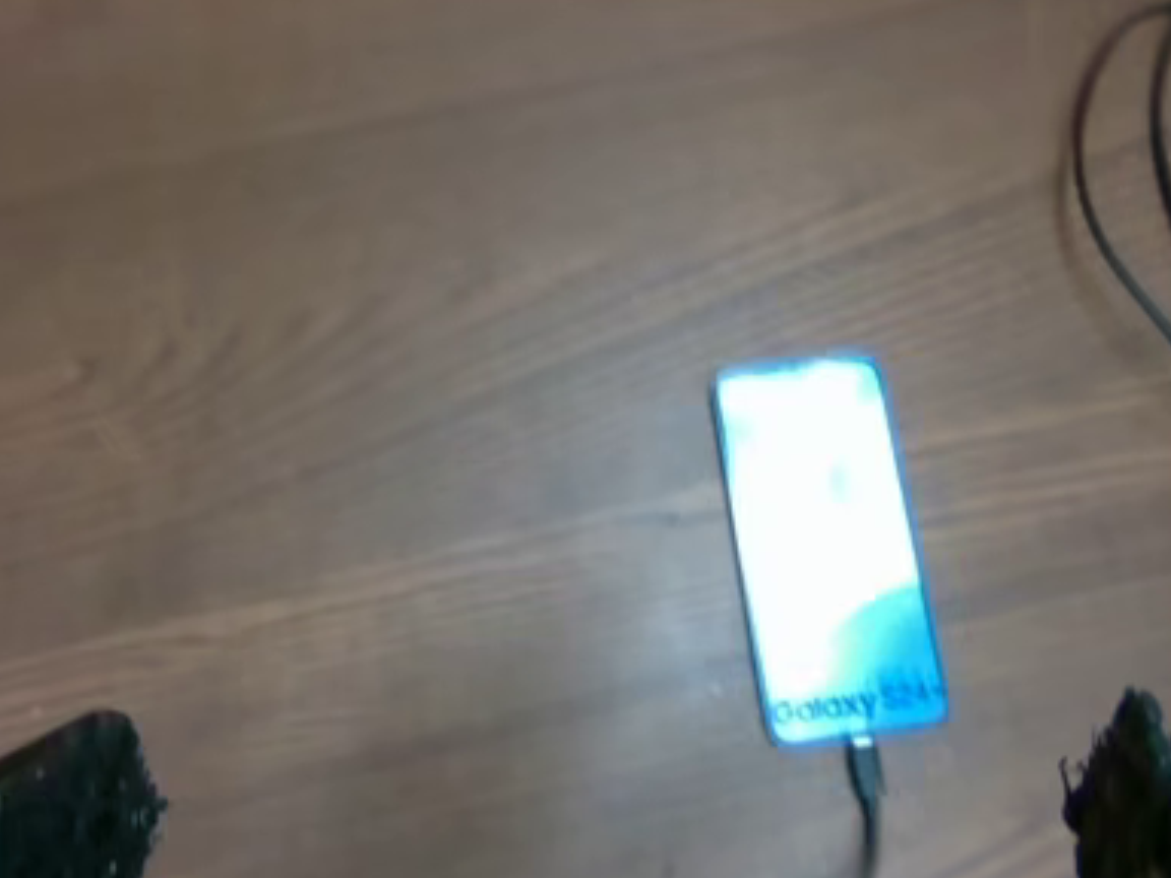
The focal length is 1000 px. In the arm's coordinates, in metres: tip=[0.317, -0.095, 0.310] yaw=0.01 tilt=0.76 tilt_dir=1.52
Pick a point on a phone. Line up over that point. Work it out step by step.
Phone: at (818, 504)
Going straight down, the gripper lands at: (586, 741)
Offset right in the image ≈ 0.097 m
Offset up in the image ≈ 0.097 m
Image right, in the arm's axes = (cos(yaw), sin(yaw)) = (cos(0.01), sin(0.01)) = (1.000, 0.010)
Image up, in the arm's axes = (-sin(yaw), cos(yaw)) = (-0.010, 1.000)
Move = offset right × image right + offset up × image up = 0.097 × (1.000, 0.010) + 0.097 × (-0.010, 1.000) = (0.096, 0.098) m
Target = tip + move = (0.317, -0.095) + (0.096, 0.098) = (0.413, 0.003) m
Distance to move = √(0.096² + 0.098²) = 0.137 m
Lined up to begin with (within 0.02 m)? 0.137 ≥ 0.02, so no
